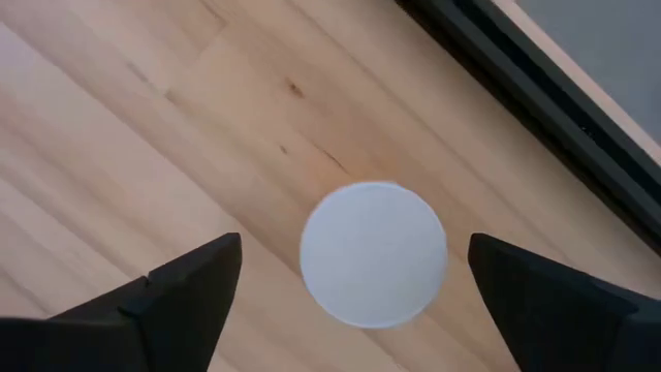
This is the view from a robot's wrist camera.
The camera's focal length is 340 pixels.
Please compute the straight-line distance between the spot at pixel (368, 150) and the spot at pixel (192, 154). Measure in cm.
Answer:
approx. 8.6 cm
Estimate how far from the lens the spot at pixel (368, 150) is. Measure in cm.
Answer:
approx. 16.7 cm
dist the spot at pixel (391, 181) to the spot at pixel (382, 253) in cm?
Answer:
approx. 7.2 cm
